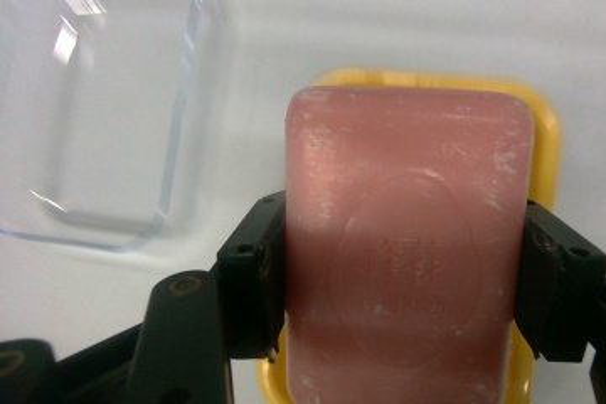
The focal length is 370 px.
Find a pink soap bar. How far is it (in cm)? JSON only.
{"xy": [409, 155], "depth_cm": 6.7}
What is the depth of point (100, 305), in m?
0.187
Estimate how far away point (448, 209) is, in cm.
6.8
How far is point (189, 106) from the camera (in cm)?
18.8
